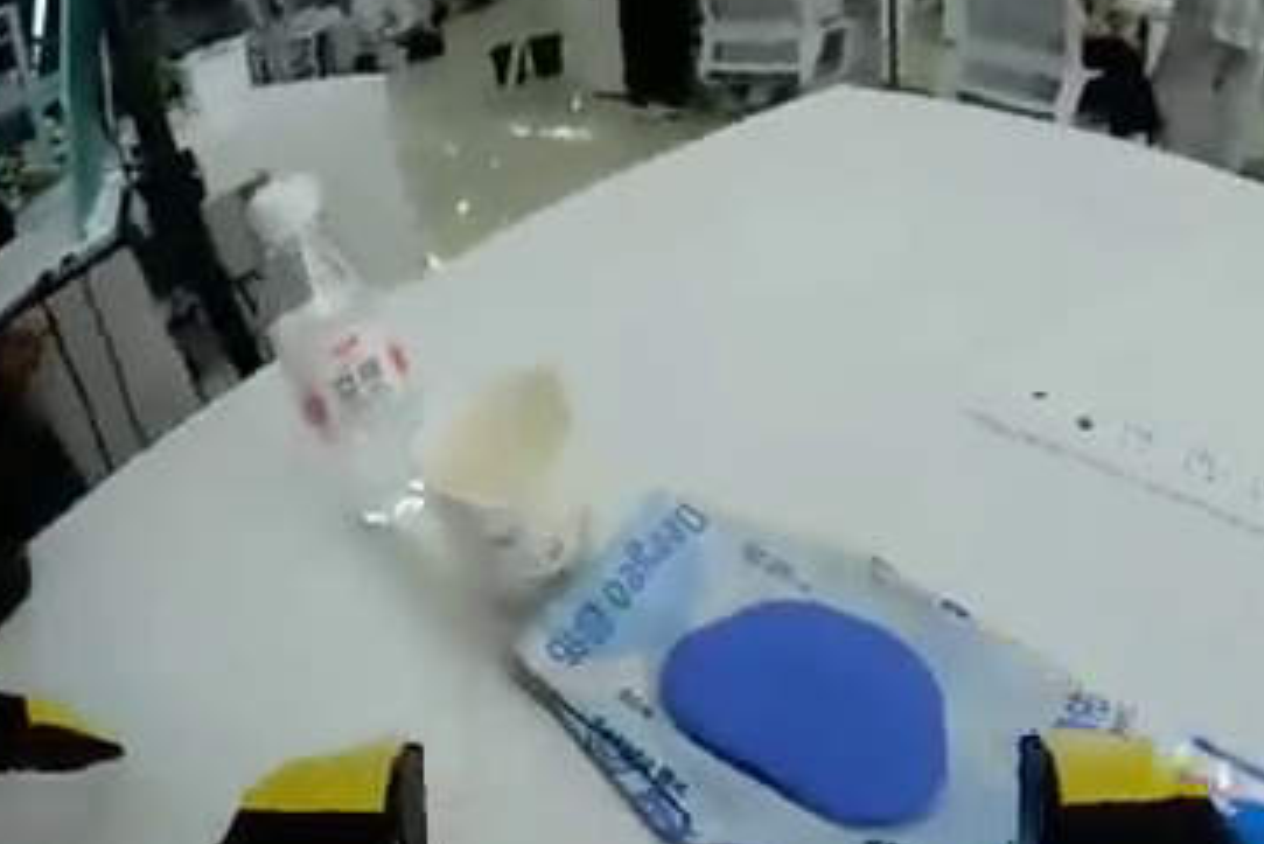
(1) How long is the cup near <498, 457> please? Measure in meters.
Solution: around 0.084 m
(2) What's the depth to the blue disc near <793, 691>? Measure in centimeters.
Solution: Around 25.1 cm.
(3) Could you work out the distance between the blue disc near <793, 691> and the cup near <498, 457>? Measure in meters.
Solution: My estimate is 0.135 m.
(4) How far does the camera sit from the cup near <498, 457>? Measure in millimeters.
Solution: Somewhere near 260 mm.
